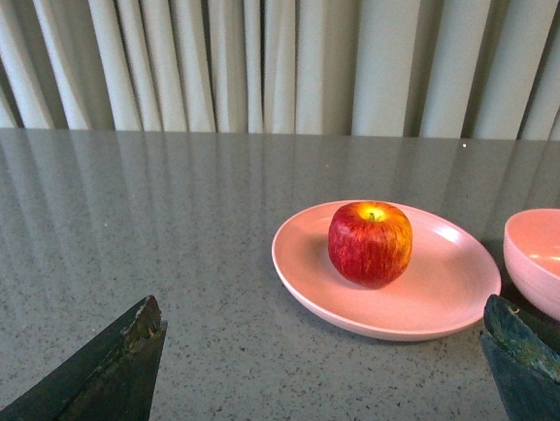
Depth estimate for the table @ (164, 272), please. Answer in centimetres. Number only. 35.9
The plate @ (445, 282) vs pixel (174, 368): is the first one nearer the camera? nope
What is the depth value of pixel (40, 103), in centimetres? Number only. 72.7
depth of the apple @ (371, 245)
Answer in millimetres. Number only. 299
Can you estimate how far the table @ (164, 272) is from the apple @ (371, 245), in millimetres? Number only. 190
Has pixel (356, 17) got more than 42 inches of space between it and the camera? nope
